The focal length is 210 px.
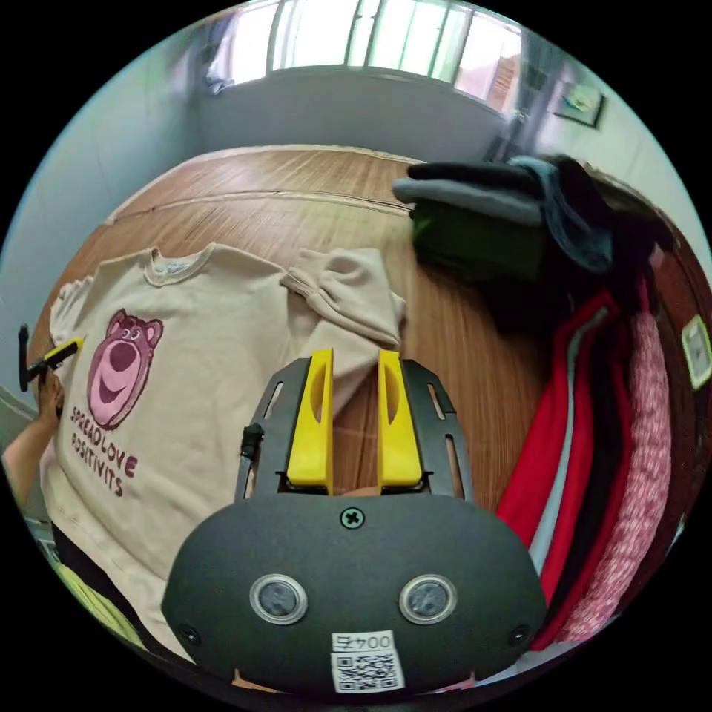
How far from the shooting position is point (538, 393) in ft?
0.832

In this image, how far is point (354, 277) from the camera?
9.55 inches

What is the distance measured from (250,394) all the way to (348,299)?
0.490ft

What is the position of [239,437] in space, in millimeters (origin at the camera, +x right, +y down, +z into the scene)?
(-115, 73, 176)

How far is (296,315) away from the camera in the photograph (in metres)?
0.240

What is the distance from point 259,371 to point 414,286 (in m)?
0.242

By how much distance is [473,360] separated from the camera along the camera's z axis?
0.255m

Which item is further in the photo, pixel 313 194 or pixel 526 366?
pixel 313 194

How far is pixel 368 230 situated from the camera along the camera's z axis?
0.337 meters

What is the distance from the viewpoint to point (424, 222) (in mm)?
284

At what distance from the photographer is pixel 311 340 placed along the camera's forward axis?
0.718ft

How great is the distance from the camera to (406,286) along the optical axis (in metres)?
0.288

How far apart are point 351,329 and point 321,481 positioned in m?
0.179

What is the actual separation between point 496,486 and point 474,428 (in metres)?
0.083

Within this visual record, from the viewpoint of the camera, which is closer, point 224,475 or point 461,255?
point 224,475

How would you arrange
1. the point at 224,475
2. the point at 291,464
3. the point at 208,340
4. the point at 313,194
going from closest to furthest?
the point at 291,464 < the point at 224,475 < the point at 208,340 < the point at 313,194

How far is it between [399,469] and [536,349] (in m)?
0.389

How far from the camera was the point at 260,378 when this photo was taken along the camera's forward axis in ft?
0.671

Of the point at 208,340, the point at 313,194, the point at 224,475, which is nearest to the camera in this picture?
the point at 224,475

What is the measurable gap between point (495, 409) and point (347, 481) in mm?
205

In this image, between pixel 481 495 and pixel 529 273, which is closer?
pixel 481 495

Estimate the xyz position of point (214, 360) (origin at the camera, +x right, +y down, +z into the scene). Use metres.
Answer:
(-0.164, -0.002, 0.205)

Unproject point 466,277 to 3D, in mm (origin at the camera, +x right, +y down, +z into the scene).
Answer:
(188, -145, 308)
